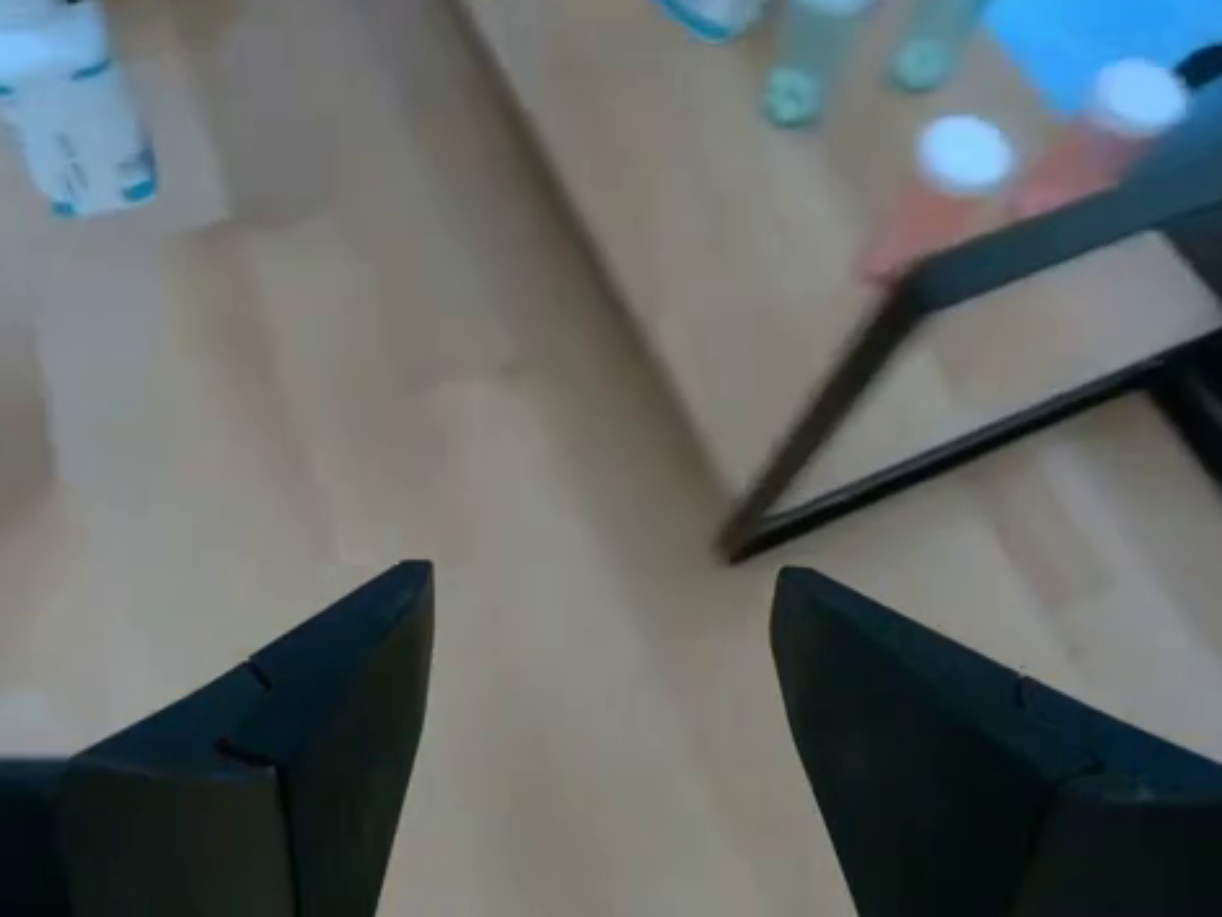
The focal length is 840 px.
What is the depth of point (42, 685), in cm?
29.9
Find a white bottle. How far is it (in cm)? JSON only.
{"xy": [32, 34], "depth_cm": 23.3}
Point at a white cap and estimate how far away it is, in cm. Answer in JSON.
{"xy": [964, 151], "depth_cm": 25.3}
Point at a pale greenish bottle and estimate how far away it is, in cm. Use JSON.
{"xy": [809, 47], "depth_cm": 30.2}
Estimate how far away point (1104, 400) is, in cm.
34.0
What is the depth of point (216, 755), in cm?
5.9
